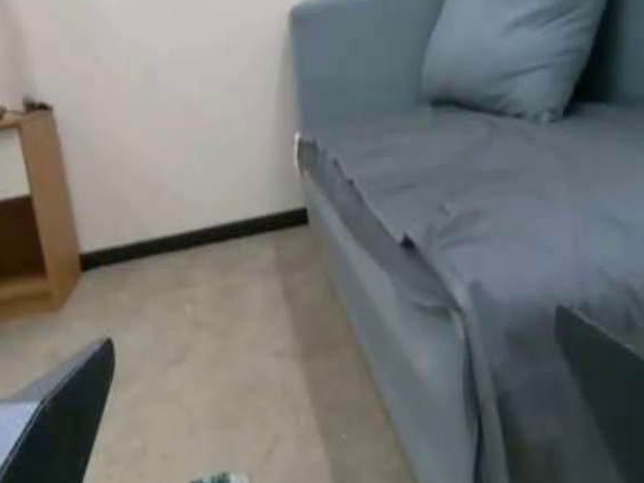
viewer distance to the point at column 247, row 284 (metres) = 1.61
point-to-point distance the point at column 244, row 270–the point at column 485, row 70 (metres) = 0.82
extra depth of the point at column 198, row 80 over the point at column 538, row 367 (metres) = 1.40
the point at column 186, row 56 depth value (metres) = 1.88
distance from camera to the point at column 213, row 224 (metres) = 2.00
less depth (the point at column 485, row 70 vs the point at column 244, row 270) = point at column 485, row 70
